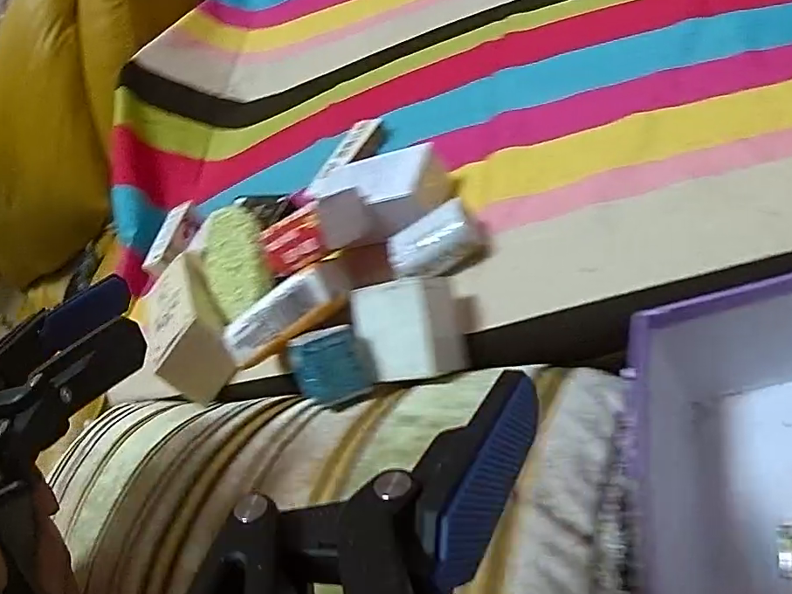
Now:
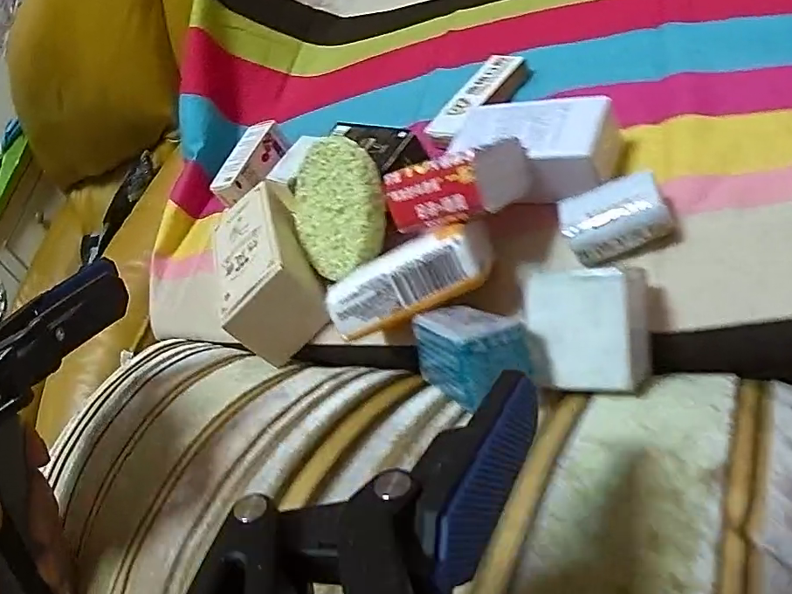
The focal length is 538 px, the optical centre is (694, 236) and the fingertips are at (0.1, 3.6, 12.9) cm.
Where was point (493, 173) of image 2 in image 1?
[335, 217]
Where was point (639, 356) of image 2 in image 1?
[447, 351]
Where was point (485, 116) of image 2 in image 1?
[343, 173]
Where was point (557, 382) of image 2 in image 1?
[381, 376]
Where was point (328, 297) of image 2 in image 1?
[226, 334]
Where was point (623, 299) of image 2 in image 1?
[422, 300]
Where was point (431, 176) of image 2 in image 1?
[291, 227]
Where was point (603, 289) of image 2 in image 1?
[407, 294]
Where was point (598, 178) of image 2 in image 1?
[421, 212]
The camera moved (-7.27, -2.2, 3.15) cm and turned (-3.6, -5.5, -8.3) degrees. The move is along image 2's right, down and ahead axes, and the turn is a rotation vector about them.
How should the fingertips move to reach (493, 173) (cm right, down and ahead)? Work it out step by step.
In image 1: (335, 217)
Lens distortion: too large to triangulate
Estimated depth ≈ 21.1 cm
Right of the camera ≈ -8.3 cm
Down from the camera ≈ -2.6 cm
Offset = (right, down, depth) - fingertips = (-8.3, -2.6, 21.1) - (0.1, 3.6, 12.9) = (-8.4, -6.2, 8.2) cm
Between the fingers? no
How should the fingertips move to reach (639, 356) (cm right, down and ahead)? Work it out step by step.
In image 1: (447, 351)
Lens distortion: too large to triangulate
Estimated depth ≈ 19.0 cm
Right of the camera ≈ -2.0 cm
Down from the camera ≈ 4.4 cm
Offset = (right, down, depth) - fingertips = (-2.0, 4.4, 19.0) - (0.1, 3.6, 12.9) = (-2.1, 0.8, 6.1) cm
Between the fingers? no
